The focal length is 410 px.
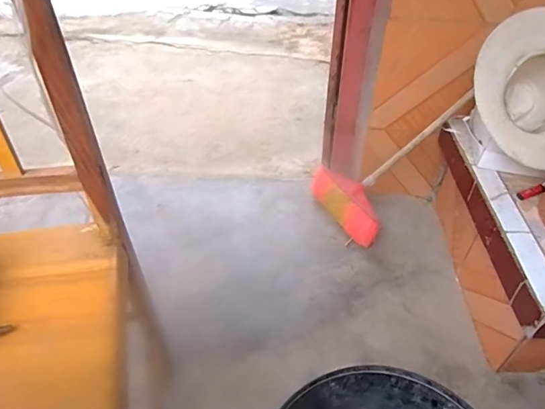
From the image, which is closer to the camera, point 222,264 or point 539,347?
point 539,347

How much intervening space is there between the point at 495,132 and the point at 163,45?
208.5 cm

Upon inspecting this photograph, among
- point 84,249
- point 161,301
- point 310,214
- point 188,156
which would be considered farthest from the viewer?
point 188,156

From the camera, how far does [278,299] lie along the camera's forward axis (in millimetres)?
1038

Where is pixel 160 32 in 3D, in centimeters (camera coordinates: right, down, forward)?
(-66.2, -101.9, 262.7)

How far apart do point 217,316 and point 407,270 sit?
1.689 feet

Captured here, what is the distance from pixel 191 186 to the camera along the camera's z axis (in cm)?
143.3

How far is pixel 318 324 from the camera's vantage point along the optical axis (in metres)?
0.99

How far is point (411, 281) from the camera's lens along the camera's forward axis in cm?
104.8

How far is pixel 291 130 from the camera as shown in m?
1.79

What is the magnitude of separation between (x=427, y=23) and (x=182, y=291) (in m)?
0.91

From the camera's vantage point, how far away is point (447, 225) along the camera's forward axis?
1171 millimetres

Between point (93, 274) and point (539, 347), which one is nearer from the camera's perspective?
point (93, 274)

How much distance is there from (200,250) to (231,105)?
37.56 inches

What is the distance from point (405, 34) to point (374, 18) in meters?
0.14

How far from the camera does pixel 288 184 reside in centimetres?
144.5

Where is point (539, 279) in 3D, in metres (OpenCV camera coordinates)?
(0.487, 0.136, 0.709)

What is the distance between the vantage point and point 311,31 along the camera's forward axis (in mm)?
2718

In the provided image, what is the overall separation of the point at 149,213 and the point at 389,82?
0.79 meters

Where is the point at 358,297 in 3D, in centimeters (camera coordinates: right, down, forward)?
(22.3, 24.0, 103.3)

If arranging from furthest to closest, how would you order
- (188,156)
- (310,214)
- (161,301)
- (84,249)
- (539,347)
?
(188,156) → (310,214) → (161,301) → (539,347) → (84,249)

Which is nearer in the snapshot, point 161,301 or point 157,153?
point 161,301

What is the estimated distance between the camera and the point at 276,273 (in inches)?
43.67
